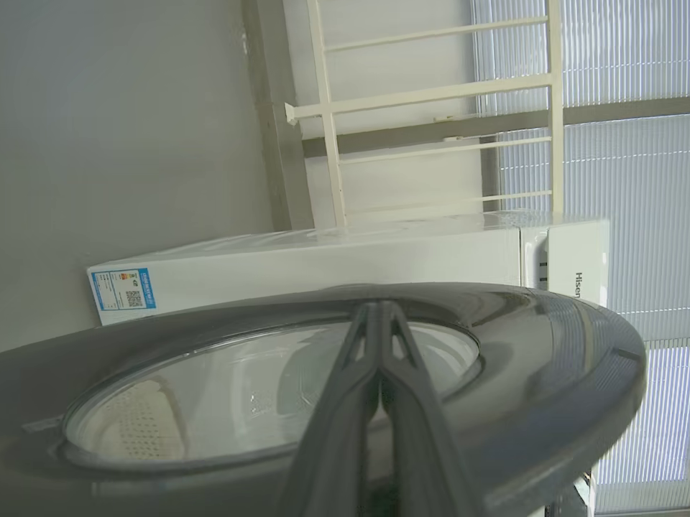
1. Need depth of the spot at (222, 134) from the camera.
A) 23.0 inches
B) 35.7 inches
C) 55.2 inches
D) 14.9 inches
B) 35.7 inches
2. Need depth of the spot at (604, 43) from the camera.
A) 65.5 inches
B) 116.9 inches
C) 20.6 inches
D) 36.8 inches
D) 36.8 inches
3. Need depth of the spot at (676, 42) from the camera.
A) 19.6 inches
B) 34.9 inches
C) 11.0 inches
B) 34.9 inches
